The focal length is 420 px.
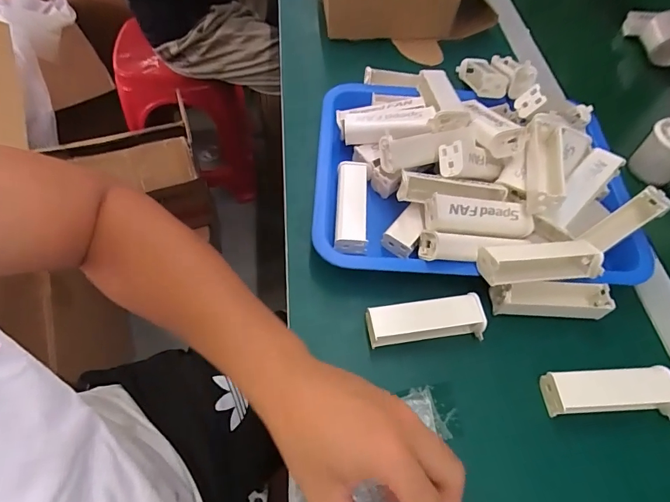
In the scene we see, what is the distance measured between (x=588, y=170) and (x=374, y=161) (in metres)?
0.21

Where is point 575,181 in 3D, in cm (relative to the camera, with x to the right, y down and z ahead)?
(23.6, -6.8, 41.4)

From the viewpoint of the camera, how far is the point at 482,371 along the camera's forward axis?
1.257 ft

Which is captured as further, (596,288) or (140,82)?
(140,82)

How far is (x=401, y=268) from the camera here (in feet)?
1.28

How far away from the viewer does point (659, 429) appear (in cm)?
34.8

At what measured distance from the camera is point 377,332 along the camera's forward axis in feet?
1.21

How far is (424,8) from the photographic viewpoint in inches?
23.03

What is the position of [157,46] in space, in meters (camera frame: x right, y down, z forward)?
(-0.396, -0.455, 0.941)

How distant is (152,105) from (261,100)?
0.900 feet

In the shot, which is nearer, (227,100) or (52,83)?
(227,100)

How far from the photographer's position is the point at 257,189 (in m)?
1.34

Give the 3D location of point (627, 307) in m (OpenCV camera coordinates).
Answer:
(0.271, 0.052, 0.390)

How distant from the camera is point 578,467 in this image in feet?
1.16

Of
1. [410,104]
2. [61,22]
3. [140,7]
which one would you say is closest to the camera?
[410,104]

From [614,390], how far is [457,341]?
12.9 centimetres

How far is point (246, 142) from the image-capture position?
119.4 cm

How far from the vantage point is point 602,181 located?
1.336ft

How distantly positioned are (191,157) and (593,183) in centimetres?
83.1

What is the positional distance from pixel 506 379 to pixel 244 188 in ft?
3.62

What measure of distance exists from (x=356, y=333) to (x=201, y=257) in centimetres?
16.4

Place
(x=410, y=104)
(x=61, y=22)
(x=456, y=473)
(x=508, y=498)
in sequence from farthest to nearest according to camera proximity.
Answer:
(x=61, y=22) → (x=410, y=104) → (x=508, y=498) → (x=456, y=473)

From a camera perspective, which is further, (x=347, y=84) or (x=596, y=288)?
(x=347, y=84)
